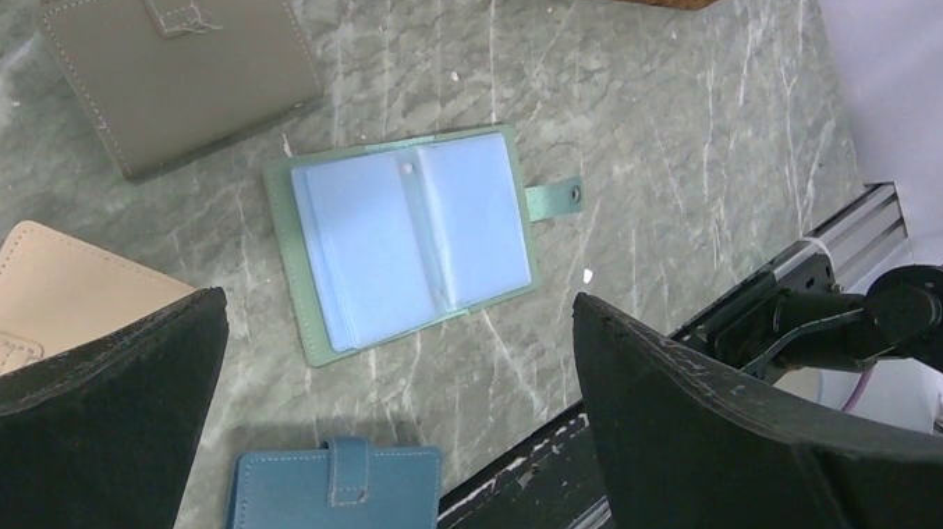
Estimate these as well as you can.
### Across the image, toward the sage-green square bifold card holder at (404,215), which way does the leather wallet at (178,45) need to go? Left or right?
right

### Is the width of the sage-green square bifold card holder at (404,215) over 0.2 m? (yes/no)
No.

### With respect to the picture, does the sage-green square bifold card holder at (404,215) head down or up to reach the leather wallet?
up

